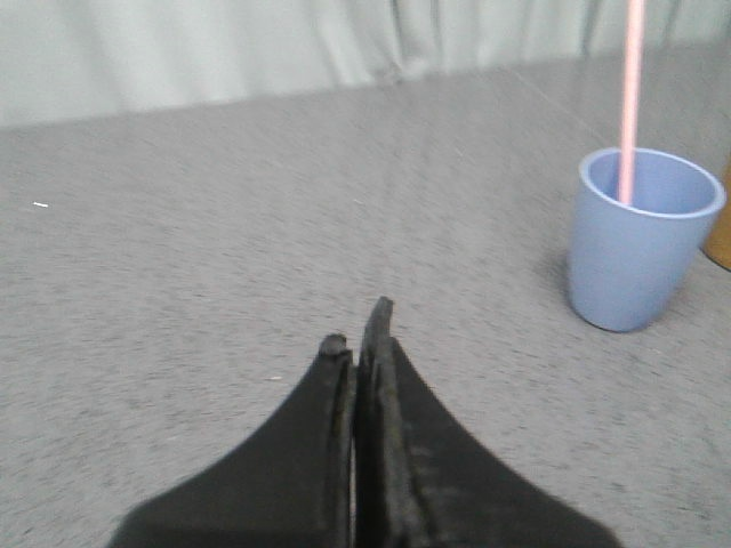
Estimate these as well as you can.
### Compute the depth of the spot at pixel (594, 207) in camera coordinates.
13.2 inches

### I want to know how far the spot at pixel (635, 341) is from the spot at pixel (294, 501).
14.7 inches

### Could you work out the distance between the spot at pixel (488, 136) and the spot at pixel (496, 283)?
9.8 inches

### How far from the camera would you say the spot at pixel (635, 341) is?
14.9 inches

